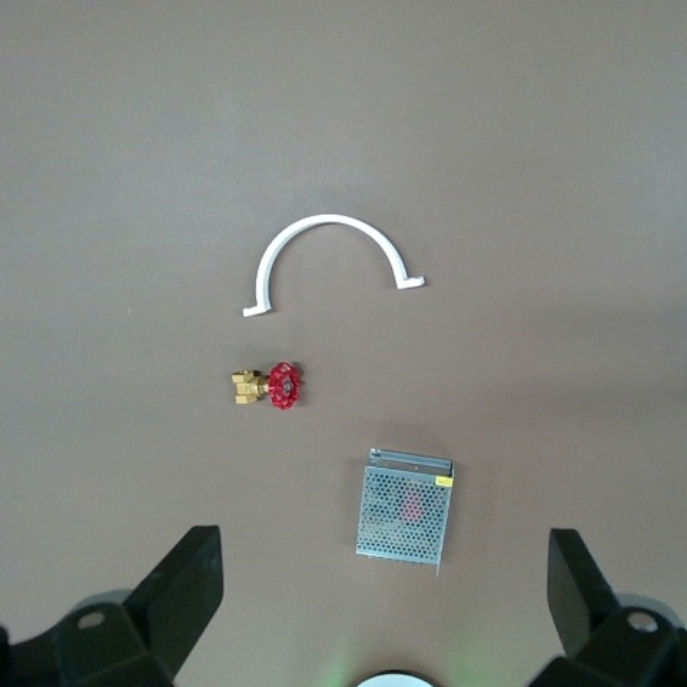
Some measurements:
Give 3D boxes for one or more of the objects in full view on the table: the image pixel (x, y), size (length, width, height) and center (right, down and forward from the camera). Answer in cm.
1. white curved handle: [288, 234], [19.4, 9.4, 2.6], [-1.5, -9.1, 60.9] cm
2. brass valve red handle: [282, 385], [7.2, 4.6, 4.2], [-8.6, 4.4, 63.9] cm
3. metal power supply: [405, 497], [12.3, 9.9, 3.3], [7.1, 18.9, 64.1] cm

